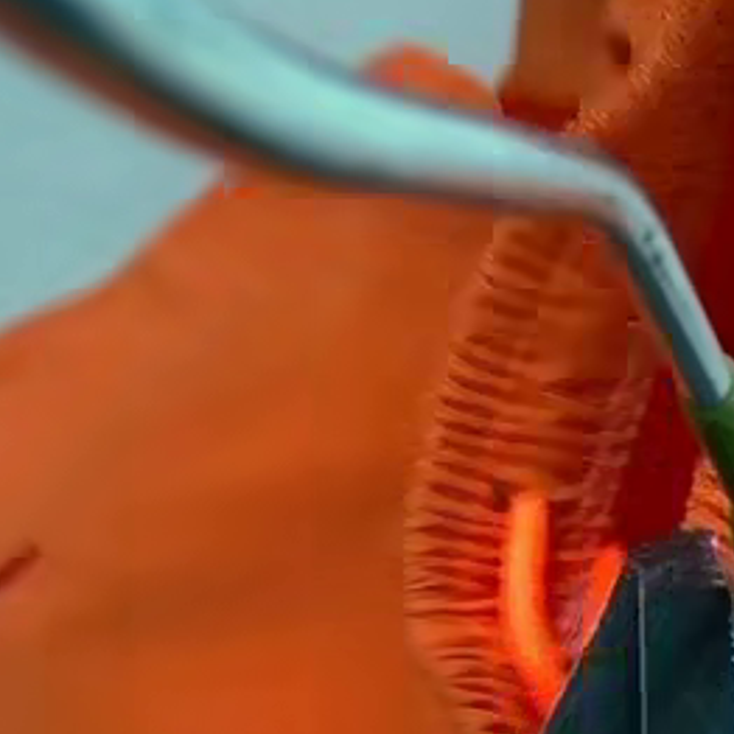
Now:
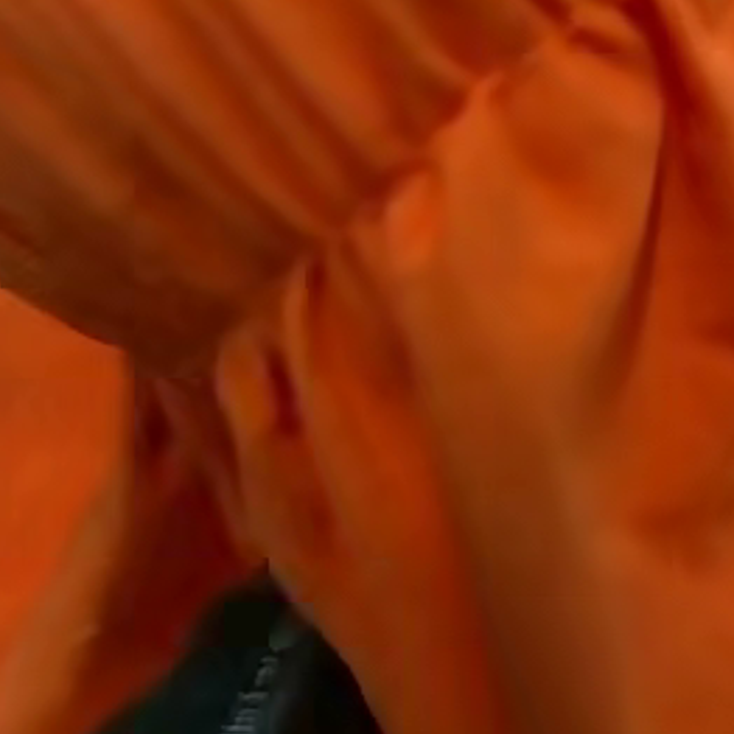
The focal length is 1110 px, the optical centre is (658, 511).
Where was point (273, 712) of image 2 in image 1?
on the gripper
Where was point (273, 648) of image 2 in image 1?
on the gripper
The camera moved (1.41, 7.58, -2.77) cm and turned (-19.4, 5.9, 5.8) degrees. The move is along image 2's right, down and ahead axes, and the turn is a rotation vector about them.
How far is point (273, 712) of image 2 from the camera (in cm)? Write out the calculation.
Same point in image 1: it moves with the camera, so can't triangulate
Estimated depth ≈ 6.6 cm
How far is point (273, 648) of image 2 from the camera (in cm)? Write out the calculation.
Same point in image 1: it moves with the camera, so can't triangulate
Estimated depth ≈ 7.1 cm
